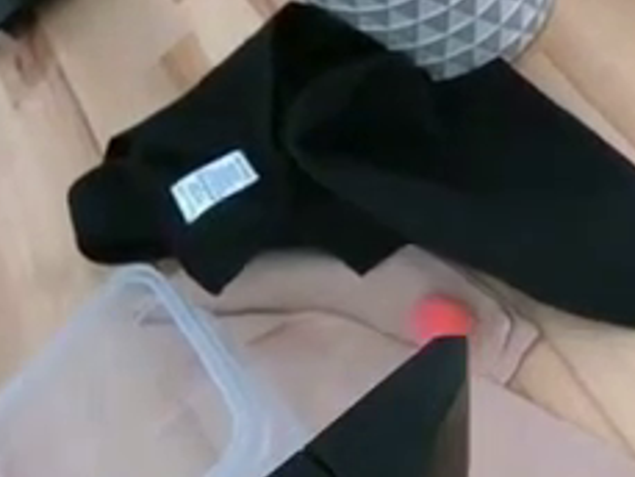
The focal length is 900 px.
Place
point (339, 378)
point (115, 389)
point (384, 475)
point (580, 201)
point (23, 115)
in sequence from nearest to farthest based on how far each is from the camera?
point (384, 475) → point (580, 201) → point (339, 378) → point (115, 389) → point (23, 115)

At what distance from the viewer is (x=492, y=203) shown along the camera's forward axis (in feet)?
1.451

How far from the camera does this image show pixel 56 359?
1.520 ft

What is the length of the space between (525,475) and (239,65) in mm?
285

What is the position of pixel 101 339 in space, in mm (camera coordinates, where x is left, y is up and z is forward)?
(104, -50, 485)

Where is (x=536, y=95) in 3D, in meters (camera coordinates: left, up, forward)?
(-0.114, 0.074, 0.457)

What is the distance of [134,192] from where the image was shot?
0.516 meters

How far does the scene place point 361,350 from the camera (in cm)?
47.4

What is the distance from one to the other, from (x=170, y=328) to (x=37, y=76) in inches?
10.74

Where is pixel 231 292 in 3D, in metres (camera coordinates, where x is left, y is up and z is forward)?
(0.044, -0.029, 0.518)

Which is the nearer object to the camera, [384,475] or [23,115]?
[384,475]

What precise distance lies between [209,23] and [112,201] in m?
0.159

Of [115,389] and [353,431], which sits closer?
[353,431]

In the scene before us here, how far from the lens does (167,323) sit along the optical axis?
1.644 feet

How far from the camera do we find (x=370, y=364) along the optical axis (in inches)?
18.45

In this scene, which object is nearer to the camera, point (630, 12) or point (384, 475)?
point (384, 475)

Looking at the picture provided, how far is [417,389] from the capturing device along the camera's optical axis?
0.290 feet

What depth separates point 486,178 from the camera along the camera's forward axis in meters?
0.455

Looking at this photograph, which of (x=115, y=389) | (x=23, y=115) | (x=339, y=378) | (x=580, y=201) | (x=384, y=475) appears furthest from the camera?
(x=23, y=115)

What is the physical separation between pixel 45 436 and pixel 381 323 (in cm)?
18.0

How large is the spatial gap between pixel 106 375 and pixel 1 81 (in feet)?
0.958

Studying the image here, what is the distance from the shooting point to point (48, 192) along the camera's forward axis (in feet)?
2.086

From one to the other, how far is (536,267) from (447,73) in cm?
12.7
